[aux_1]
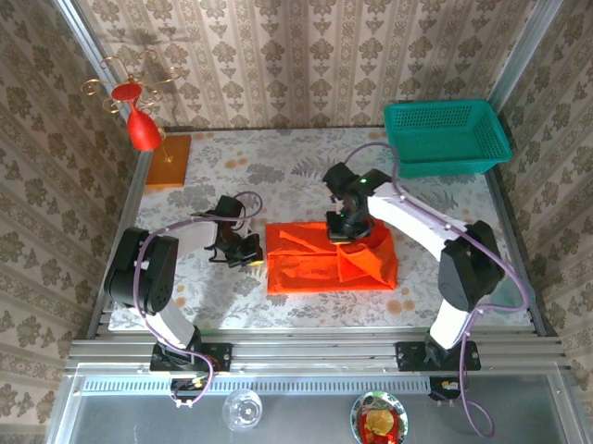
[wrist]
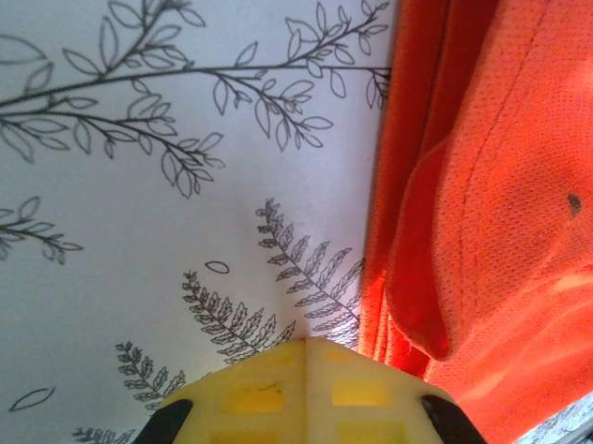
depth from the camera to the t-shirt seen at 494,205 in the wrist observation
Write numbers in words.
eighty-one millimetres
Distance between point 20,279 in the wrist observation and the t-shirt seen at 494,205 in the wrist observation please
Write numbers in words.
ninety millimetres
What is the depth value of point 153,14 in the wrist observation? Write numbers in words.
forty-nine millimetres
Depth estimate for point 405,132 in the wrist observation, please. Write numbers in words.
seventy-six millimetres
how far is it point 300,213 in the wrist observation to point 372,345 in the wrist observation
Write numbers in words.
fifty-two millimetres
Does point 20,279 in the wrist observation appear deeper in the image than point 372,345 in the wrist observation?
no
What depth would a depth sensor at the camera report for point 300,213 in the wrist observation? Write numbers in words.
seventy-four millimetres
